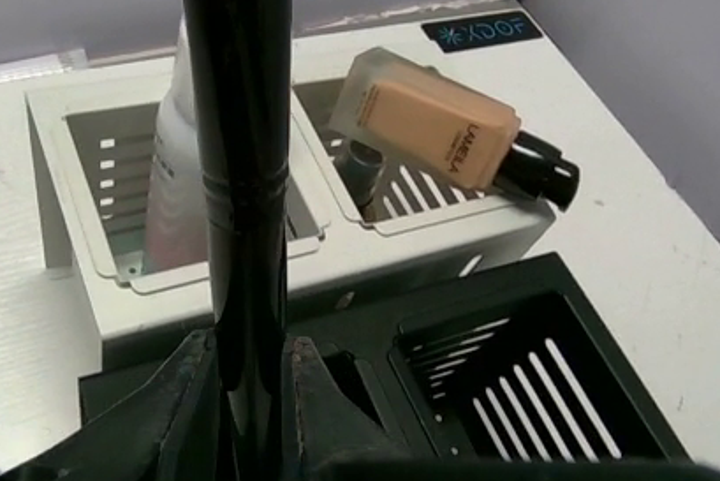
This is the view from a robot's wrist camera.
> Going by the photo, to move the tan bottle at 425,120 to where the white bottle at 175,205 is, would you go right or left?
Left.
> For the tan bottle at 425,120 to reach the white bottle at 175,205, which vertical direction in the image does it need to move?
Down.
